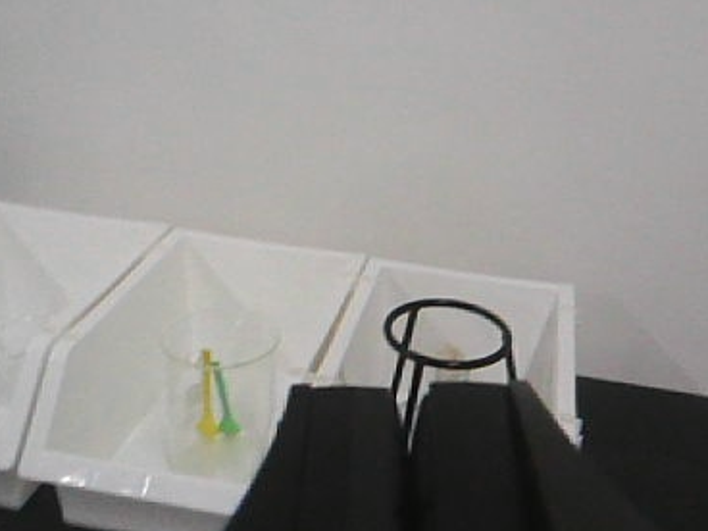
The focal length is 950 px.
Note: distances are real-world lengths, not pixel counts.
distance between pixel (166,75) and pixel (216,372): 28.1 centimeters
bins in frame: yes
